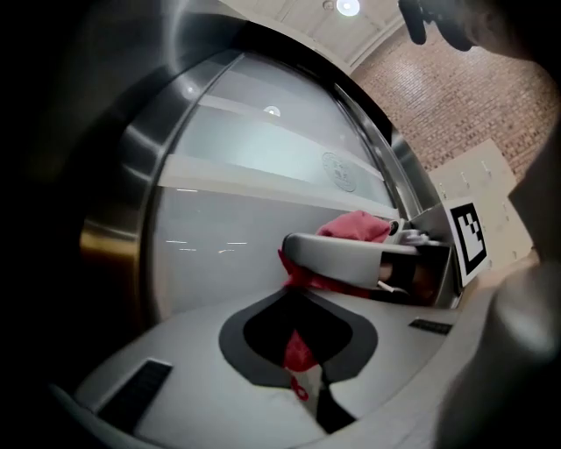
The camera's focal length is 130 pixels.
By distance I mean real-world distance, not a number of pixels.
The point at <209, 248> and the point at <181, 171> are 11.0 cm apart.
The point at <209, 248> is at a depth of 14.1 cm.
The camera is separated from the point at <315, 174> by 27.6 cm.
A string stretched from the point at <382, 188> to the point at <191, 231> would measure 64.6 cm.
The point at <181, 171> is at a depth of 14.1 cm.
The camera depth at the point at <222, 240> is 15.0 cm.
